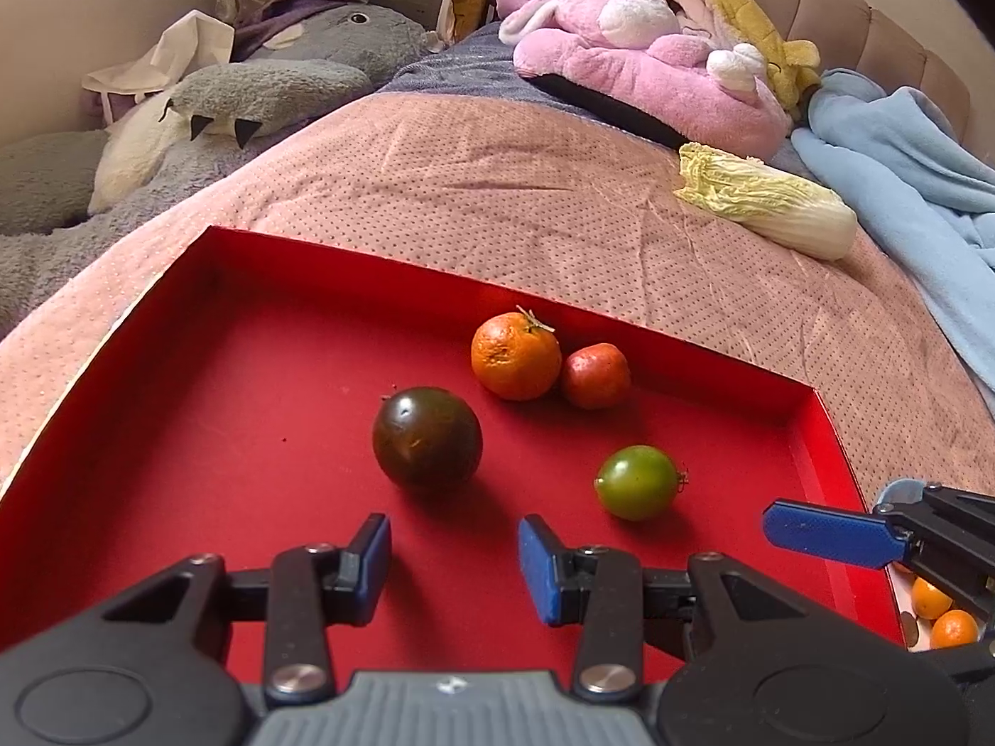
> What does the dark fruit at (424, 433) measure across?
a) 4 centimeters
b) 2 centimeters
a) 4 centimeters
> What's the camera depth reading for the dark fruit at (424, 433)?
a) 17 centimeters
b) 25 centimeters
a) 17 centimeters
> For my lab report, what is the width of the orange at (515, 353)?
a) 8 centimeters
b) 15 centimeters
c) 30 centimeters
d) 4 centimeters
d) 4 centimeters
